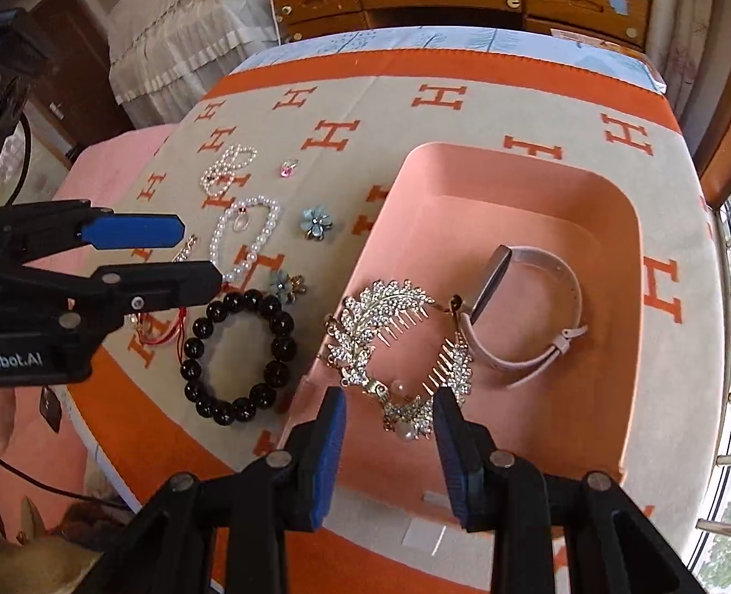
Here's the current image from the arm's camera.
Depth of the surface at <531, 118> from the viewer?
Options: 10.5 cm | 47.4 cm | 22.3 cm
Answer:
22.3 cm
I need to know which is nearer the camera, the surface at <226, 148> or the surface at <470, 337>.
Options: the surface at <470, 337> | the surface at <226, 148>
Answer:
the surface at <470, 337>
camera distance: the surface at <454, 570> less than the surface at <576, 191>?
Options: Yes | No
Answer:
Yes
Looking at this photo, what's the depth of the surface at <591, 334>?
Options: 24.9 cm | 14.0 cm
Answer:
14.0 cm
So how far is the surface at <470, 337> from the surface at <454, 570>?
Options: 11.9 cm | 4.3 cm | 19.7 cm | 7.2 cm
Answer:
11.9 cm
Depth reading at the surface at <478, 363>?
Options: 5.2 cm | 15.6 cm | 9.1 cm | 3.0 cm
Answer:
15.6 cm
